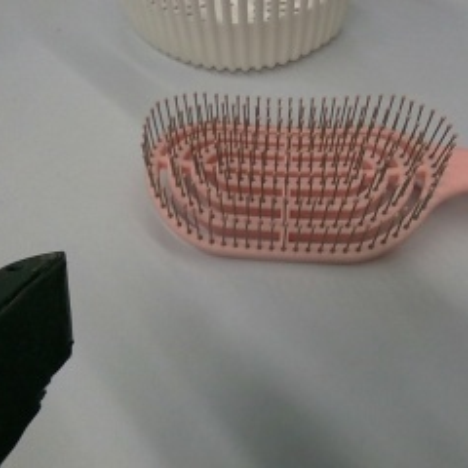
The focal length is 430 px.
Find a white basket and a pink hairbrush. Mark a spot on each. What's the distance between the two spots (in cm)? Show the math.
White basket: pixel (225, 34), depth ≈ 21.3 cm
Pink hairbrush: pixel (291, 180), depth ≈ 18.1 cm
Difference across the image ≈ 8.3 cm
Depth difference = 21.3 - 18.1 = 3.2 cm
Distance = sqrt(difference across the image^2 + depth difference^2) = sqrt(8.3^2 + 3.2^2) = 8.9 cm
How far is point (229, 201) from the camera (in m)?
0.175
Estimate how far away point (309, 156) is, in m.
0.186
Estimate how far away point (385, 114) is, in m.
0.212
